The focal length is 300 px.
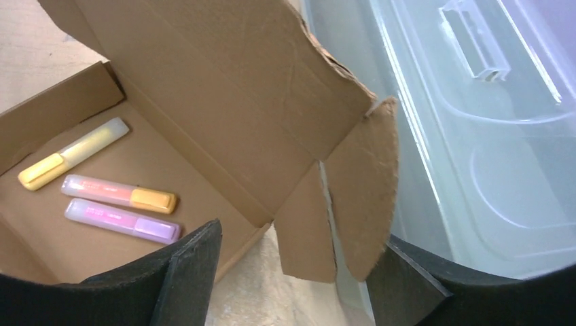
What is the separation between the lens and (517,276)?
0.165 m

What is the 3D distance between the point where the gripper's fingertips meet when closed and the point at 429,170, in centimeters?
10.4

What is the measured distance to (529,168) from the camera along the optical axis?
0.647 feet

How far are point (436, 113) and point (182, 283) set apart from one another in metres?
0.189

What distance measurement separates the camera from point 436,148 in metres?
0.194

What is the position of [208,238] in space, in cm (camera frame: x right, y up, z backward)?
(-3.6, -3.0, -12.4)

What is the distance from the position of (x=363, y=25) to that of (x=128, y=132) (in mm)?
308

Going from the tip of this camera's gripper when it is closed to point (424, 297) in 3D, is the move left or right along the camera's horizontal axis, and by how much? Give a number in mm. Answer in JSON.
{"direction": "right", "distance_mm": 36}

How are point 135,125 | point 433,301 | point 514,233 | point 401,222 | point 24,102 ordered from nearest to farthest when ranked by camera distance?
point 433,301
point 514,233
point 401,222
point 24,102
point 135,125

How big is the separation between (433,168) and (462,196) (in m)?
0.025

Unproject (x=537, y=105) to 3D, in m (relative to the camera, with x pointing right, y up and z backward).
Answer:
(0.191, 0.048, -0.228)

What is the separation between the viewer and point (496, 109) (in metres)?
0.218

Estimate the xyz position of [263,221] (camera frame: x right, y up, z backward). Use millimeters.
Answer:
(-32, -56, -309)

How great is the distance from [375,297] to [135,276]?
3.52 inches

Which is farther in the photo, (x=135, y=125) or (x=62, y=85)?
(x=135, y=125)

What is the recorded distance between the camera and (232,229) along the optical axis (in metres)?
0.352

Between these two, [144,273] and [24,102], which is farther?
[24,102]

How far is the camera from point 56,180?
337 mm

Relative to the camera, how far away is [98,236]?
0.321m

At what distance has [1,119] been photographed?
0.296 meters

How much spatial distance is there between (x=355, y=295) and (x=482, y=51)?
0.827 feet

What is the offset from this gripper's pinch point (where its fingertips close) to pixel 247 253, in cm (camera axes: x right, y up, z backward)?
(-5.2, -7.5, -19.7)

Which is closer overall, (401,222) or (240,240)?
(401,222)

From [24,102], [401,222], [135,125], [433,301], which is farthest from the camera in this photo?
[135,125]

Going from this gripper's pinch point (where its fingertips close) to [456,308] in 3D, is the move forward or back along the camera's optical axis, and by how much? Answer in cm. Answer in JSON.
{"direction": "back", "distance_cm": 8.7}

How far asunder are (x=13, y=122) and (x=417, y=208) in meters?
0.402

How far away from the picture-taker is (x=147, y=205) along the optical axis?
32.8cm
